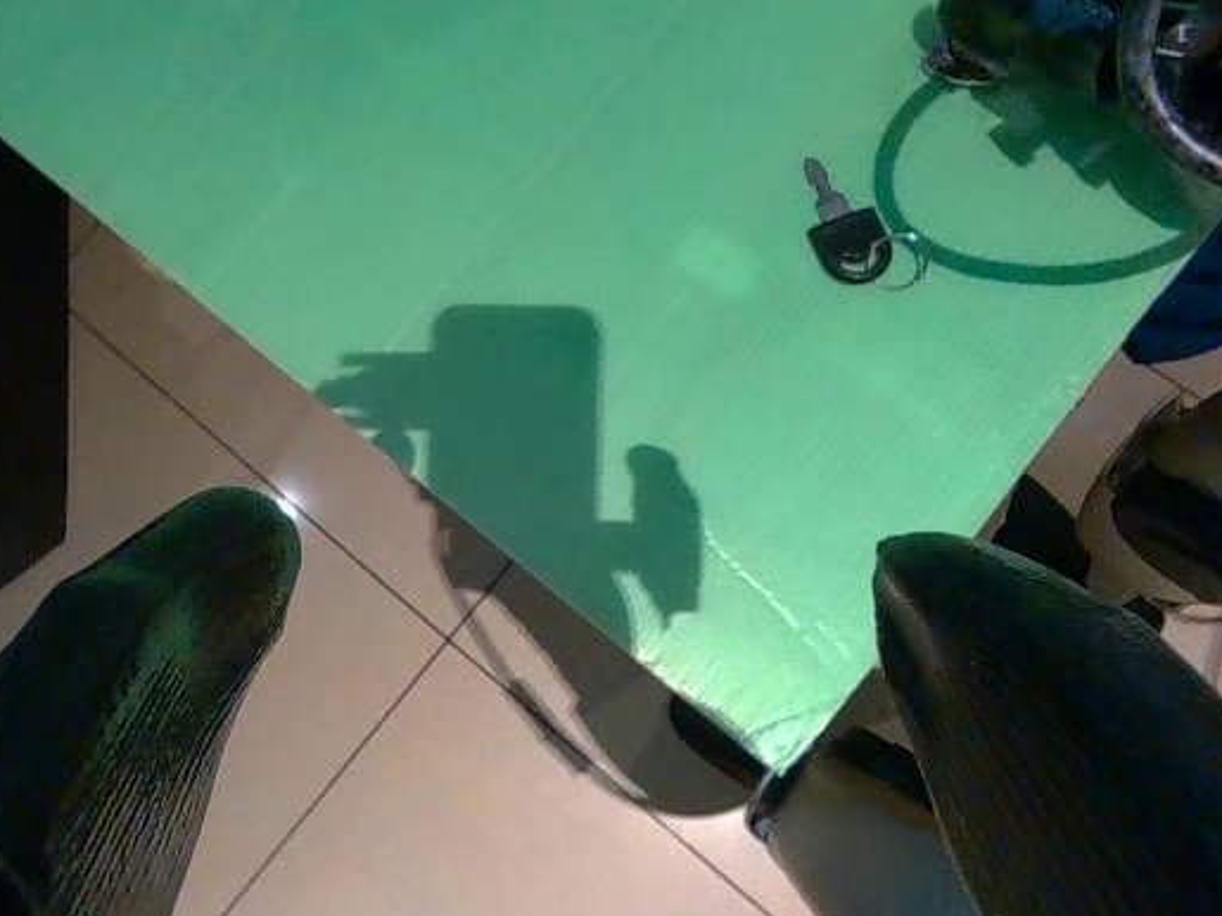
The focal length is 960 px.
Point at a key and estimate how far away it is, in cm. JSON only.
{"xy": [853, 247], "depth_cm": 26.7}
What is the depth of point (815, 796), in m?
0.421
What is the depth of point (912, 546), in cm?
9.8
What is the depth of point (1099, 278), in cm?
25.8
